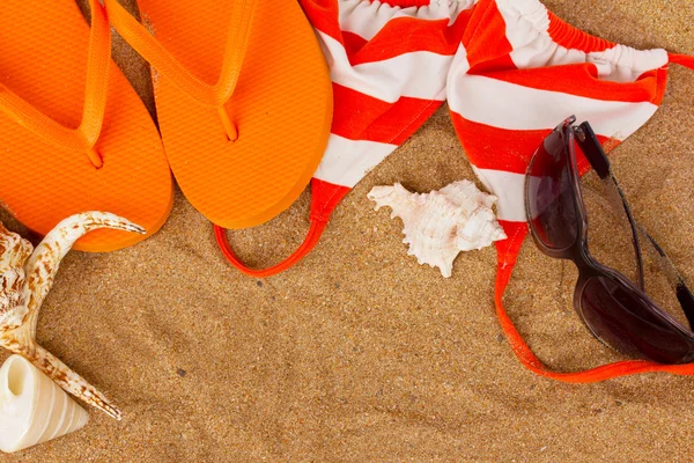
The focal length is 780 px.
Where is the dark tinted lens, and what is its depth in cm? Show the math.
Position in the image: (552, 195)
Edge pixels: (547, 137), (555, 248)
Span in pixels = √((555 − 547)² + (248 − 137)²) = 111 px
Physical span ≈ 6.1 cm
Distance = focal length × physical span / span in pixels = 780 × 6.1 / 111 = 42.9 cm
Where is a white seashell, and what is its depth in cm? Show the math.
Position in the image: (442, 221)
Edge pixels: (368, 197), (504, 234)
Span in pixels = √((504 − 368)² + (234 − 197)²) = 141 px
Physical span ≈ 8.0 cm
Distance = focal length × physical span / span in pixels = 780 × 8.0 / 141 = 44.3 cm
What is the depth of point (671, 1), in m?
0.444
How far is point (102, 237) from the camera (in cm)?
44.1
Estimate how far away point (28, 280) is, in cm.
43.4
